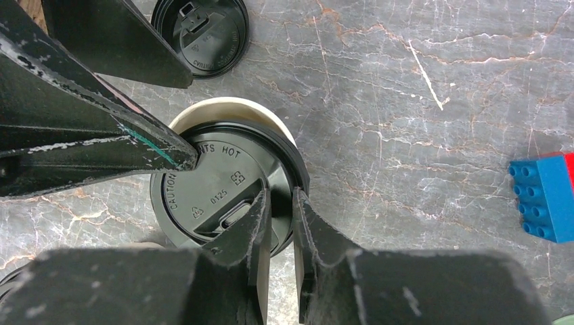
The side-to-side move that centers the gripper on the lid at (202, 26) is 78 mm to the left.
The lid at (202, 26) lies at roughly 277 mm from the camera.
